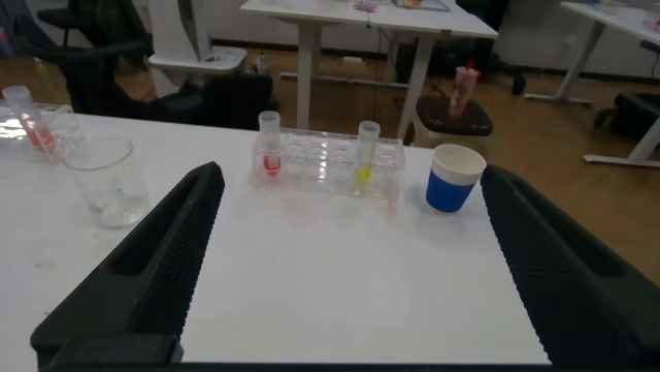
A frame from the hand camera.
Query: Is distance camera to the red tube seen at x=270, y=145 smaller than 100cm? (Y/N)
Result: Y
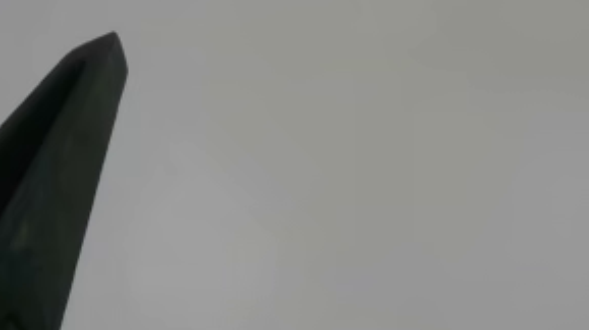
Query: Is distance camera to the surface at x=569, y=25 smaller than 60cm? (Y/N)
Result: Y
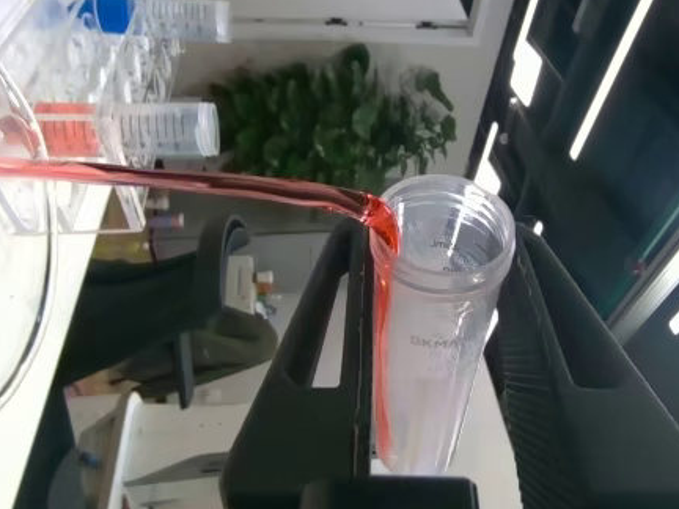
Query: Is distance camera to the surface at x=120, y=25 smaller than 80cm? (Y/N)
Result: Y
